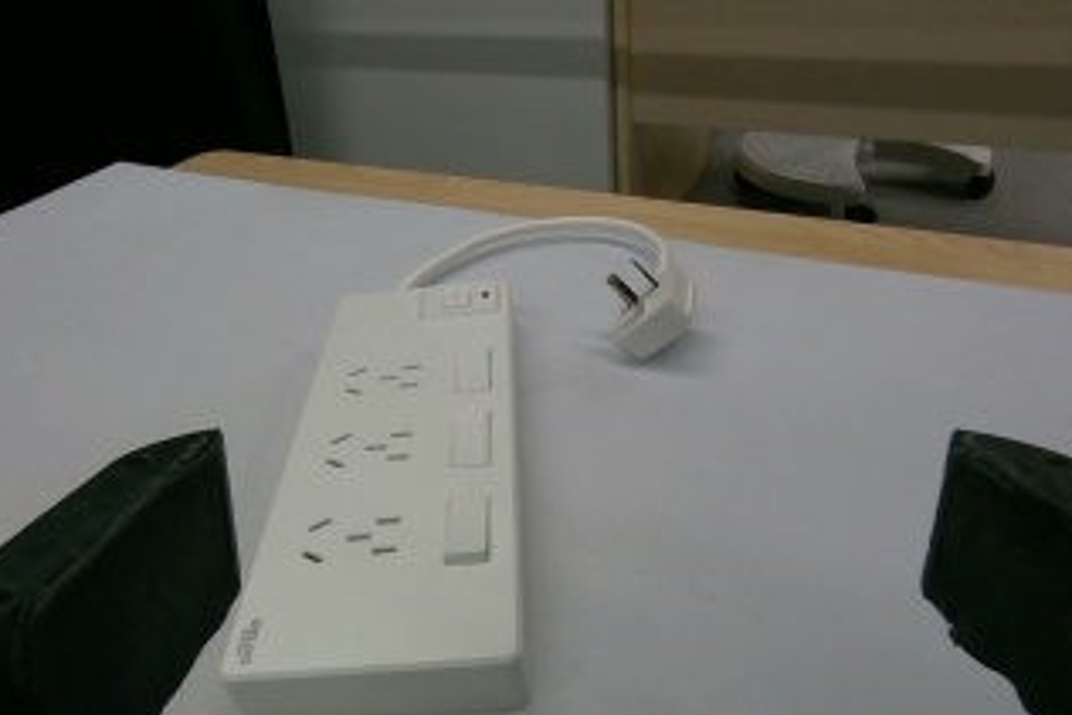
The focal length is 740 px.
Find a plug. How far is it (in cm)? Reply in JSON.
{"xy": [653, 320], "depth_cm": 32.1}
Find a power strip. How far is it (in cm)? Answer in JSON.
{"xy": [378, 615], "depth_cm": 21.3}
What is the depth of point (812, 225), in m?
0.47
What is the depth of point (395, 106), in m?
1.70
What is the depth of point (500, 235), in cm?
43.3
